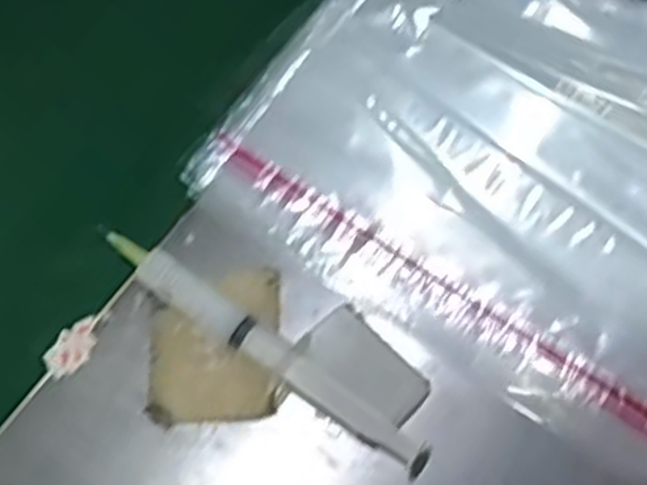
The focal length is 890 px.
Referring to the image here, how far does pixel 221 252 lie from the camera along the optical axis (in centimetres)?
41.8

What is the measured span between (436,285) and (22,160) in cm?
59.8

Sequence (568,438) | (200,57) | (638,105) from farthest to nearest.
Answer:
(200,57) → (638,105) → (568,438)

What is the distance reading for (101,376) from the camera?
410 mm

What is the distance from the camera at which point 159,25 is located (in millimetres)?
830

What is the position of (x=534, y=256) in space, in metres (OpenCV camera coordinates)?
(0.095, 0.006, 0.399)

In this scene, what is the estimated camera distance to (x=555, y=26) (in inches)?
17.13

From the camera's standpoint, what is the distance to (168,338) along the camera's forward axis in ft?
1.299

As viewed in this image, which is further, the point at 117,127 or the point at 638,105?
the point at 117,127

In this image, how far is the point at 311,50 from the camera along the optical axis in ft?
1.449

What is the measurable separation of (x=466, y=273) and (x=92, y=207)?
0.568m

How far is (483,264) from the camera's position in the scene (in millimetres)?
396

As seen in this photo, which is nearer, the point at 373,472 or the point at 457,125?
the point at 373,472

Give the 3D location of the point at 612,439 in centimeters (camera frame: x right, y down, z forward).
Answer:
(12.1, 8.3, 37.1)

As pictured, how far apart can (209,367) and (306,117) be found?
0.128 meters

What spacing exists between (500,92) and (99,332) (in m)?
0.220

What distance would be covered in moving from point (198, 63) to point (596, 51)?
483 mm

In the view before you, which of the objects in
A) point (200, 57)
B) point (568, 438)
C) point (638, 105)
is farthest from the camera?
point (200, 57)

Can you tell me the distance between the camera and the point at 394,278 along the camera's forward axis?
1.309ft

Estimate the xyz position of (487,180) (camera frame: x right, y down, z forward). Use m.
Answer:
(0.077, -0.029, 0.417)

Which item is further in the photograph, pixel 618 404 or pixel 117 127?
pixel 117 127

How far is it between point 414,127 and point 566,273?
0.330 ft

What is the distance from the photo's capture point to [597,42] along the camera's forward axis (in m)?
0.436
